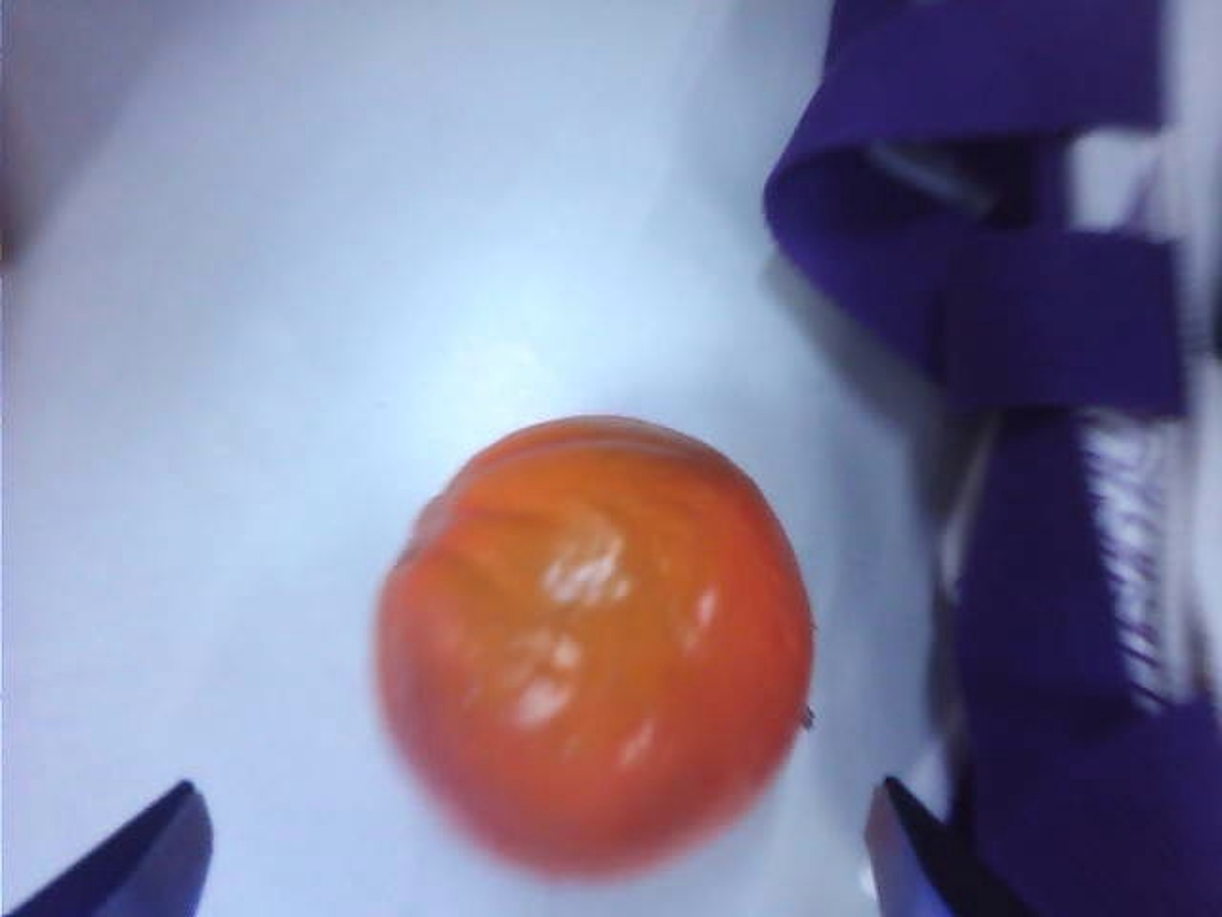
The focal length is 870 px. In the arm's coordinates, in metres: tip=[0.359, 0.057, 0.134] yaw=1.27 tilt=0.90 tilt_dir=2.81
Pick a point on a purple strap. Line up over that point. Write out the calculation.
Purple strap: at (1030, 381)
Spot straight below the gripper: (551, 786)
Offset right in the picture ≈ 0.089 m
Offset up in the picture ≈ 0.076 m
Picture right, in the arm's axes = (cos(yaw), sin(yaw)) = (cos(1.27), sin(1.27)) = (0.296, 0.955)
Picture up, in the arm's axes = (-sin(yaw), cos(yaw)) = (-0.955, 0.296)
Move = offset right × picture right + offset up × picture up = 0.089 × (0.296, 0.955) + 0.076 × (-0.955, 0.296) = (-0.046, 0.107) m
Goal = tip + move = (0.359, 0.057) + (-0.046, 0.107) = (0.313, 0.164) m
Length of the move = √((-0.046)² + 0.107²) = 0.116 m
Lined up before moving (within 0.02 m)? 0.116 ≥ 0.02, so no
